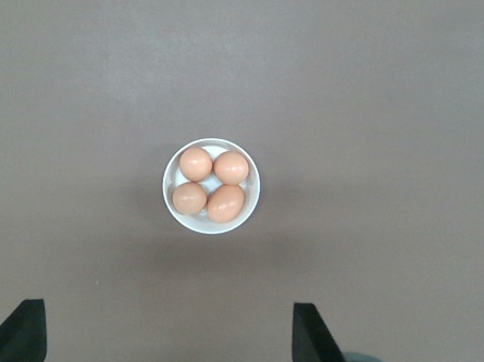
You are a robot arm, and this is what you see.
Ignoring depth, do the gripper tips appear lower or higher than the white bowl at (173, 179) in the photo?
lower
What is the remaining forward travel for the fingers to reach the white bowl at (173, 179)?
37.5 cm
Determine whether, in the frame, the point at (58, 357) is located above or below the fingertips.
below
